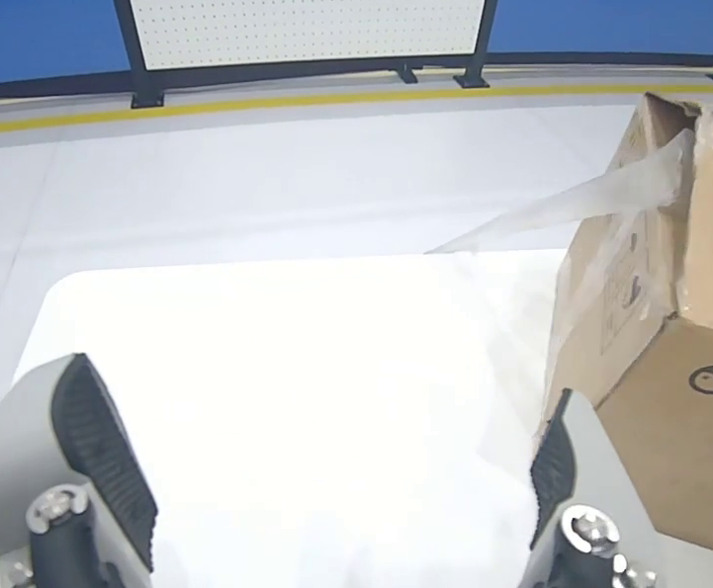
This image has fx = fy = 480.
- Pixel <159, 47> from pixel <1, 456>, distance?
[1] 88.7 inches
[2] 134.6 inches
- 1
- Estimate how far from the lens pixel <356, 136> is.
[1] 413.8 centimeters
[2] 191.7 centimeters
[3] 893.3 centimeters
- 2
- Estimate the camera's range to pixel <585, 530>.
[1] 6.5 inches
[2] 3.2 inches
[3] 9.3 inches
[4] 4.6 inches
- 2
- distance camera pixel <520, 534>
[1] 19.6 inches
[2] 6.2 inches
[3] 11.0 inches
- 3
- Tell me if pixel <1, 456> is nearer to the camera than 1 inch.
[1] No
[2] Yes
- 1
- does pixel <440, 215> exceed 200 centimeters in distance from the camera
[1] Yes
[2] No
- 2
